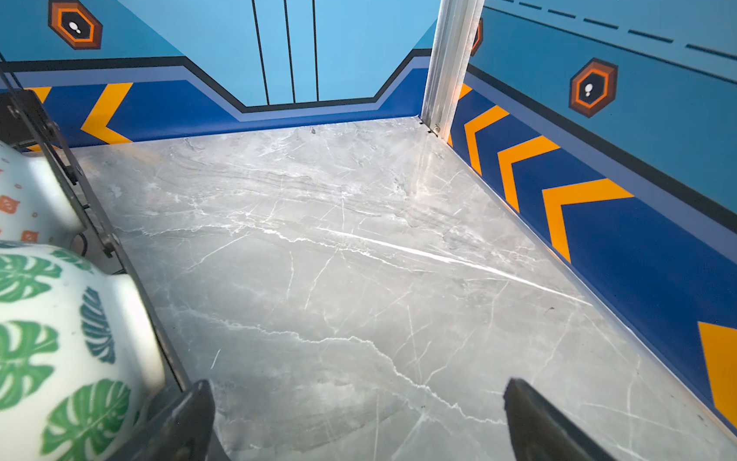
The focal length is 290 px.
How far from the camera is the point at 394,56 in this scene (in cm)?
43.7

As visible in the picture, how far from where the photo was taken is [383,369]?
0.19 m

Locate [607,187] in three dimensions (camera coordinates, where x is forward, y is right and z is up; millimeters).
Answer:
(282, 224, 38)

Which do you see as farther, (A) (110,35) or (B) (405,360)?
(A) (110,35)

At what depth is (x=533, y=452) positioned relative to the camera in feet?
0.28

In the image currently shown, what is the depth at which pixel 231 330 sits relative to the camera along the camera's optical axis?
198 millimetres

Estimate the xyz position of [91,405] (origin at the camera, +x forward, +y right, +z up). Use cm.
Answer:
(9.0, -8.8, -5.2)

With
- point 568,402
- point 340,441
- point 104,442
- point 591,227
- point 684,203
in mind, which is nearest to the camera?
point 104,442

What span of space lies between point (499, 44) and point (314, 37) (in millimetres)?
240

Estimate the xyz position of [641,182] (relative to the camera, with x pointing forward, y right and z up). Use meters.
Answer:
(0.256, 0.232, 0.038)

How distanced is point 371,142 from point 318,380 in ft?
0.96

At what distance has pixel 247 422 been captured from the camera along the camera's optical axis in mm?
162

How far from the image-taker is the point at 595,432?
0.573ft

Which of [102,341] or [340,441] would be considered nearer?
[102,341]

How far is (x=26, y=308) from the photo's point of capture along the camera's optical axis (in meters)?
0.09

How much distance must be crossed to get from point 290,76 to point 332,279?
0.30 meters

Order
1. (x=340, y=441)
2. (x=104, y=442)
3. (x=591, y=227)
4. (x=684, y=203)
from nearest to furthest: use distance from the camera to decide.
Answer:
(x=104, y=442) → (x=340, y=441) → (x=684, y=203) → (x=591, y=227)

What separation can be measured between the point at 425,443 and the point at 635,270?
0.812 feet

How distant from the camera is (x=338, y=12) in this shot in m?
0.38

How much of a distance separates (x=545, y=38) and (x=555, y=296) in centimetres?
25.4

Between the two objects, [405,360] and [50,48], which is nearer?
[405,360]

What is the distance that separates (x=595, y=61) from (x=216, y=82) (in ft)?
1.40

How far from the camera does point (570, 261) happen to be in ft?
1.09
